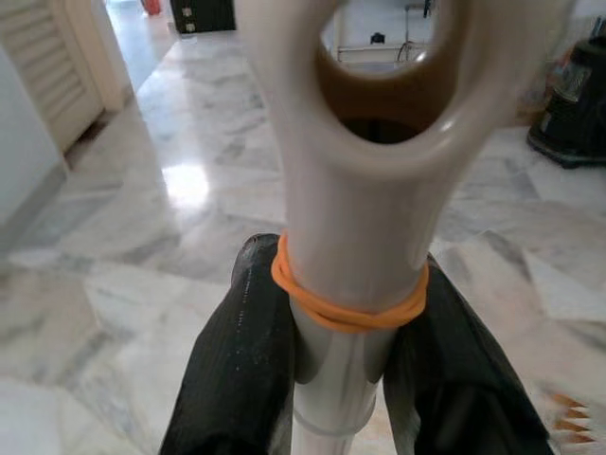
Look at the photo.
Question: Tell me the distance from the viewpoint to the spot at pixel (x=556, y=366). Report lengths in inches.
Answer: approximately 34.8 inches

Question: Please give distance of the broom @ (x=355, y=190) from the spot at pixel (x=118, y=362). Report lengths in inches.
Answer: approximately 41.0 inches

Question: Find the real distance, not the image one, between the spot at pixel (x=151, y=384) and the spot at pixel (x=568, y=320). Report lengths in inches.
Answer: approximately 40.7 inches

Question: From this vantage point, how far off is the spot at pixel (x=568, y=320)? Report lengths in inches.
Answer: approximately 38.3 inches

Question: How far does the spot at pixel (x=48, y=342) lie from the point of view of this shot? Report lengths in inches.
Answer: approximately 38.9 inches

